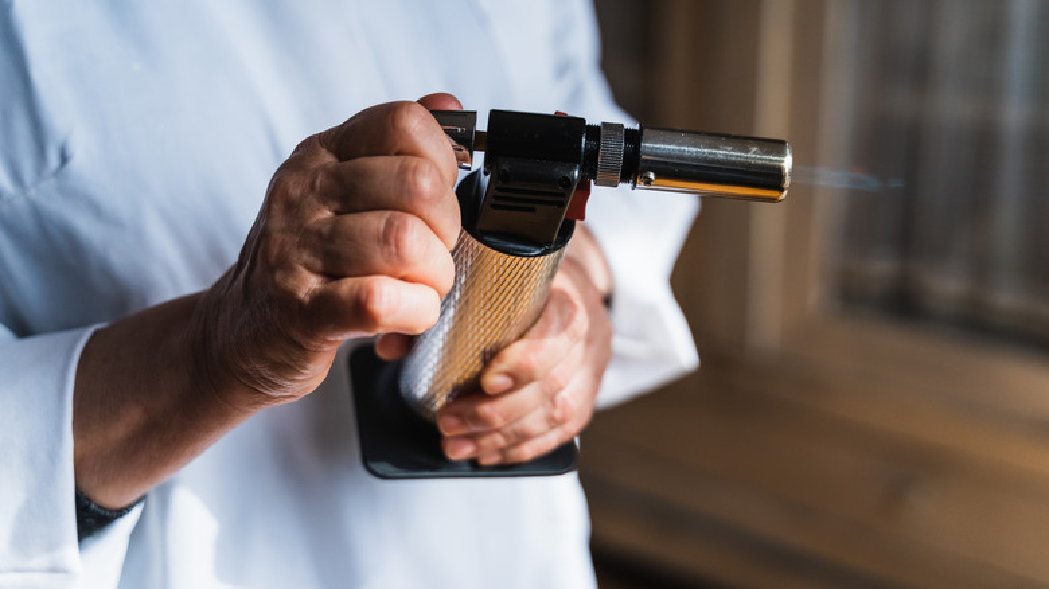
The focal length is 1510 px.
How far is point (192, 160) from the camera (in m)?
0.617
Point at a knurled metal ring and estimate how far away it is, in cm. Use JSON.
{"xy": [609, 155], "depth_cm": 50.0}
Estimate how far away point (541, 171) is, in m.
0.501
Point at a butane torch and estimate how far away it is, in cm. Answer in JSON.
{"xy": [527, 260], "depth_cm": 53.8}
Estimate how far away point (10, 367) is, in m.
0.578
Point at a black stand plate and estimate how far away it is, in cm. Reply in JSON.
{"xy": [417, 435], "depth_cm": 65.5}
